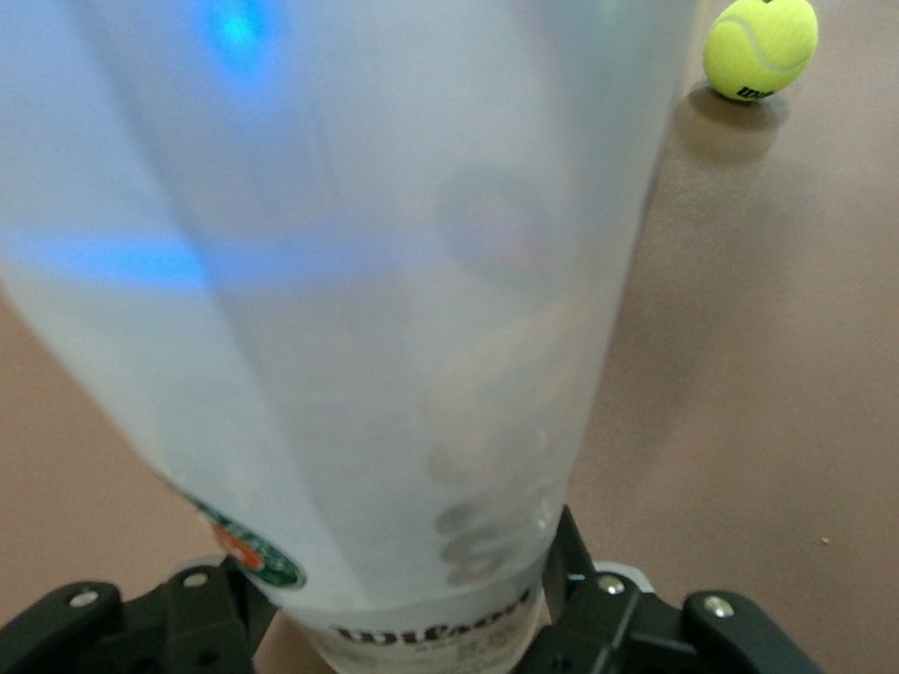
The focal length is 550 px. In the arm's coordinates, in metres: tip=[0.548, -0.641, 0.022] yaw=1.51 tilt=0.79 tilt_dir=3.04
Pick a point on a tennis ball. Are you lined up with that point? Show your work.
Tennis ball: at (763, 41)
Where the gripper would land, going straight down: (419, 548)
Offset right in the image ≈ 0.211 m
Offset up in the image ≈ 0.310 m
Image right, in the arm's axes = (cos(yaw), sin(yaw)) = (cos(1.51), sin(1.51)) = (0.061, 0.998)
Image up, in the arm's axes = (-sin(yaw), cos(yaw)) = (-0.998, 0.061)
Move = offset right × image right + offset up × image up = 0.211 × (0.061, 0.998) + 0.310 × (-0.998, 0.061) = (-0.297, 0.229) m
Target = tip + move = (0.548, -0.641) + (-0.297, 0.229) = (0.251, -0.412) m
Length of the move = √((-0.297)² + 0.229²) = 0.375 m
Lined up (within 0.02 m)? 0.375 ≥ 0.02, so no
